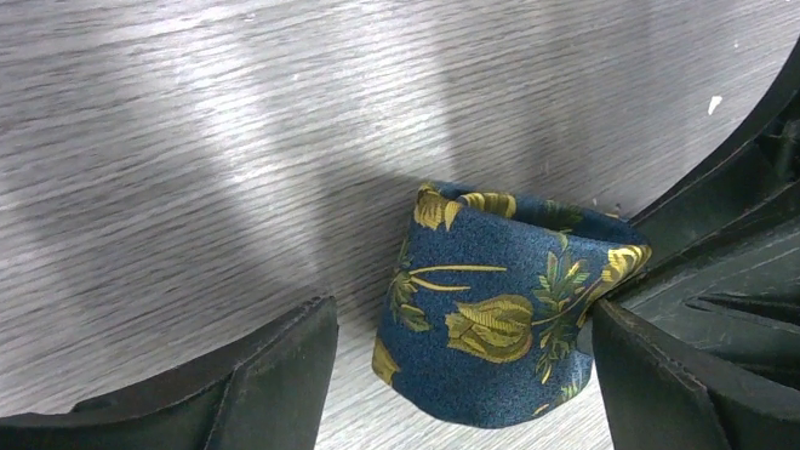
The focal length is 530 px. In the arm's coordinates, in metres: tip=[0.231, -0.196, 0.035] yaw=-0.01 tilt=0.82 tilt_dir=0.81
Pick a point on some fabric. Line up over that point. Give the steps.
Fabric: at (512, 260)
Where the gripper would land: (462, 308)
Offset right in the picture ≈ -0.001 m
Offset up in the picture ≈ 0.021 m
Picture right, in the arm's axes = (cos(yaw), sin(yaw)) = (cos(-0.01), sin(-0.01)) = (1.000, -0.010)
Picture up, in the arm's axes = (-sin(yaw), cos(yaw)) = (0.010, 1.000)
Move = offset right * picture right + offset up * picture up = -0.001 * (1.000, -0.010) + 0.021 * (0.010, 1.000) = (-0.001, 0.021) m
New position = tip + move = (0.231, -0.196) + (-0.001, 0.021) = (0.230, -0.175) m
Length of the move = sqrt((-0.001)^2 + 0.021^2) = 0.021 m
Lined up before the move (within 0.02 m)? 0.021 >= 0.02, so no
